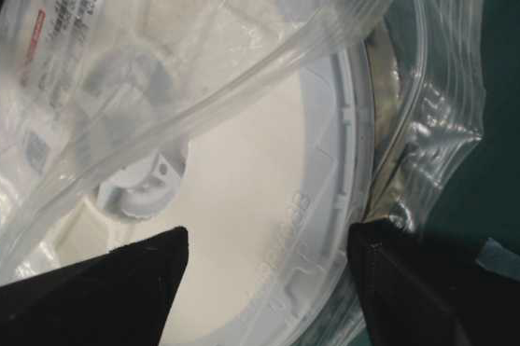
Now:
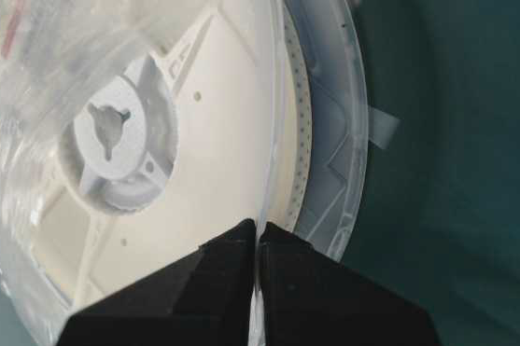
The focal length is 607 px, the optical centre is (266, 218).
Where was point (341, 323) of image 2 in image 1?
on the gripper
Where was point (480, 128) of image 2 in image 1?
out of view
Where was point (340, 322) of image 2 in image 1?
on the gripper
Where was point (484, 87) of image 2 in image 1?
out of view
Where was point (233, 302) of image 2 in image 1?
on the gripper
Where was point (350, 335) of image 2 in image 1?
on the gripper
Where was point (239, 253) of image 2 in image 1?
on the gripper
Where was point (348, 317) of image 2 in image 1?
on the gripper
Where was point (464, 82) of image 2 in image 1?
out of view
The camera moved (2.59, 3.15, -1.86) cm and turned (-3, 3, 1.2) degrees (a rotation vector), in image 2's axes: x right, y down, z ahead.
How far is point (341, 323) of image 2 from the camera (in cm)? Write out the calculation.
Same point in image 1: it moves with the camera, so can't triangulate
Estimated depth ≈ 8.4 cm
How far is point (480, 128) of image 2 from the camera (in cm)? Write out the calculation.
Same point in image 1: out of view, so can't triangulate
Estimated depth ≈ 14.5 cm
